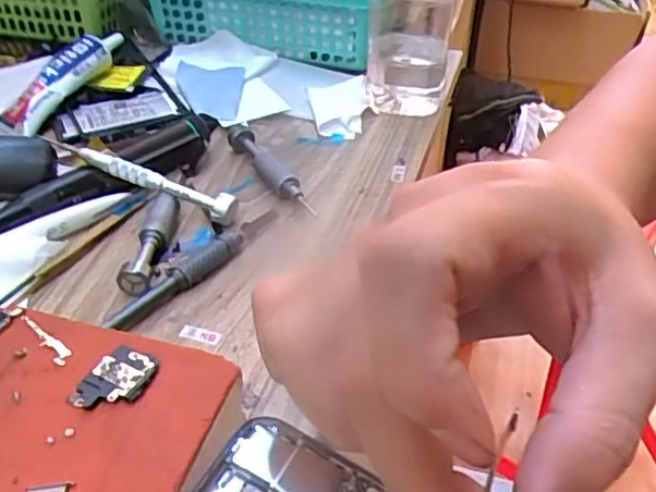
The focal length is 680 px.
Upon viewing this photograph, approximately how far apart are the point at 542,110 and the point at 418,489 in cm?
163.7

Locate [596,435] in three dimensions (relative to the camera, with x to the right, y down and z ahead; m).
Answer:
(0.065, 0.046, 0.164)

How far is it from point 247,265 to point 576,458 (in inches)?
9.30

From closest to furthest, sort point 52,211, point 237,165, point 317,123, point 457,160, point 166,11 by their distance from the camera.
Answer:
1. point 52,211
2. point 237,165
3. point 317,123
4. point 166,11
5. point 457,160

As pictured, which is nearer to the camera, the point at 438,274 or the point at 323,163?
the point at 438,274

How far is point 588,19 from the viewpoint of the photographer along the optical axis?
221.7 centimetres

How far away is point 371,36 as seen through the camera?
21.52 inches

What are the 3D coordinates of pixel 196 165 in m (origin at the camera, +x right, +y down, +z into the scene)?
(-0.089, -0.054, 0.458)

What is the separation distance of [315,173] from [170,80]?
16.5cm

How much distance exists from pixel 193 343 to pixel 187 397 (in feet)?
0.258

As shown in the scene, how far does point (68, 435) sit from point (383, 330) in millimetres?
145

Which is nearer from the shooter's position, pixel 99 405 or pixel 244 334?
pixel 99 405

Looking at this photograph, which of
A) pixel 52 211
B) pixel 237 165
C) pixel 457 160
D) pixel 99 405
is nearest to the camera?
pixel 99 405

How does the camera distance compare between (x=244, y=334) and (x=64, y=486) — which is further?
(x=244, y=334)

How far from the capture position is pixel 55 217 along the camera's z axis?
0.388 m

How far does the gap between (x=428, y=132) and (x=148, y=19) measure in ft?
0.904

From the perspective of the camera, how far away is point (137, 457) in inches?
9.14

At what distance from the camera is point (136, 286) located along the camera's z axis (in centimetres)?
35.0

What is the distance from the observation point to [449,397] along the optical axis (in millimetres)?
145

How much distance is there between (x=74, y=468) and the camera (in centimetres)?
22.7

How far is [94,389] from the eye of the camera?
0.251 m

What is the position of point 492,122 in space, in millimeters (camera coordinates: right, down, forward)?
(382, -288, 1577)

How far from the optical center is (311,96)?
51.7 centimetres
